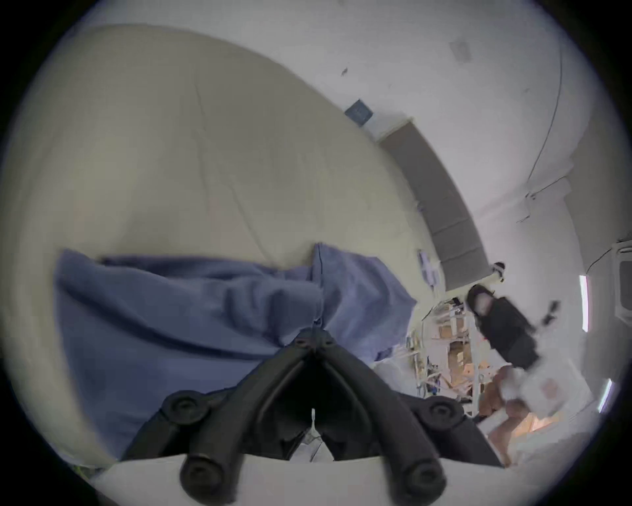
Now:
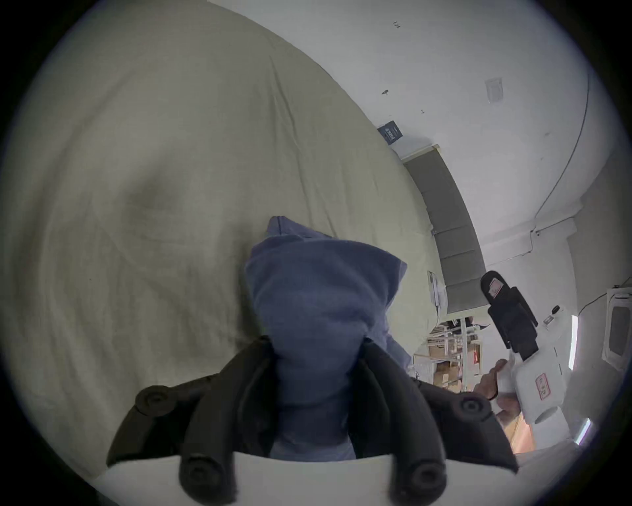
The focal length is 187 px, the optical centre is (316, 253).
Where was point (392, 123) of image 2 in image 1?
[359, 102]
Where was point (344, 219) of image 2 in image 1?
[263, 201]
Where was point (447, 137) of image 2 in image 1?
[421, 108]
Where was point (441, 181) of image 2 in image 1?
[421, 154]
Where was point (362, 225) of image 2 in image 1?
[295, 205]
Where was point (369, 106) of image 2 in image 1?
[332, 91]
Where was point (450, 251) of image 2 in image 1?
[440, 224]
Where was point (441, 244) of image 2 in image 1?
[431, 219]
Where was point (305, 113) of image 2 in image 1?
[226, 106]
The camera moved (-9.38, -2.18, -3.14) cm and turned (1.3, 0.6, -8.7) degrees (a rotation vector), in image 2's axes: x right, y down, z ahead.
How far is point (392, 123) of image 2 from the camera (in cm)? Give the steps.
Same point in image 1: (359, 102)
Lens distortion: too large to triangulate
Depth by eye ≈ 97.4 cm
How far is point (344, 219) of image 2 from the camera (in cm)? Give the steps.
Same point in image 1: (263, 201)
Lens distortion: small
Corrected for the turn = (263, 201) rotated by (-1.3, -0.6, 8.7) degrees = (269, 198)
Shift in x = 269 − 344 = -75 px
Pixels from centre = 269 − 316 = -47 px
Depth = (focal length × move right − pixels from centre × move ahead) / shift = (187 × (-9.38) − (-47) × (-3.14)) / (-75) = (-1754.06 − 147.58) / (-75) = -1901.64 / (-75) = 25.4 cm
